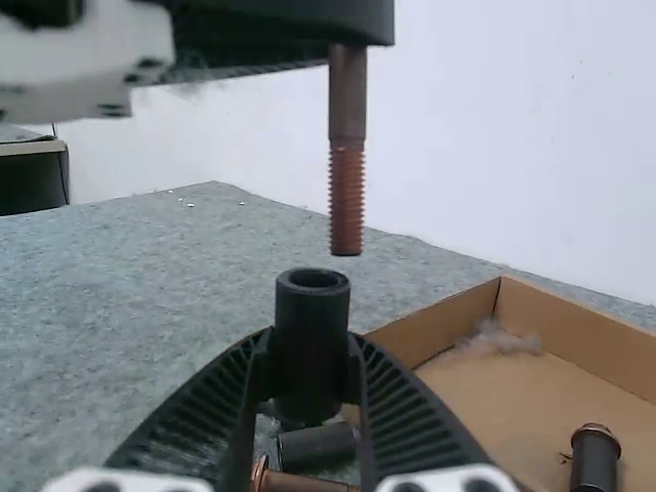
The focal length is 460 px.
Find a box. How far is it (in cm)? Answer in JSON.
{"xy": [523, 404], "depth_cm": 27.7}
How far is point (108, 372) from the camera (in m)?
0.284
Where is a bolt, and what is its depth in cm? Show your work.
Location: (346, 62)
Edges: (347, 47), (347, 255)
Apparent size = 255 - 47 = 208 px
Physical size: about 4.8 cm
Distance from the camera = focal length * physical size / apparent size = 460 * 4.8 / 208 = 10.6 cm
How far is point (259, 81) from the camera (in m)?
0.651
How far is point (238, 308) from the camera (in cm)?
37.4
